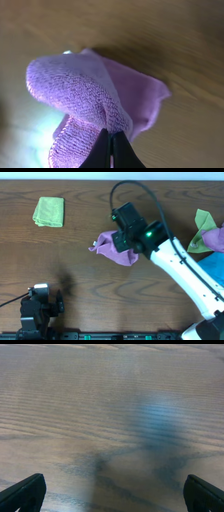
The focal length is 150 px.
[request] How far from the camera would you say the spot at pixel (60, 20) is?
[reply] 307 millimetres
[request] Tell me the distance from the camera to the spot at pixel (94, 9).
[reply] 306 millimetres
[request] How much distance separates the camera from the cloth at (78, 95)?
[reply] 110 millimetres
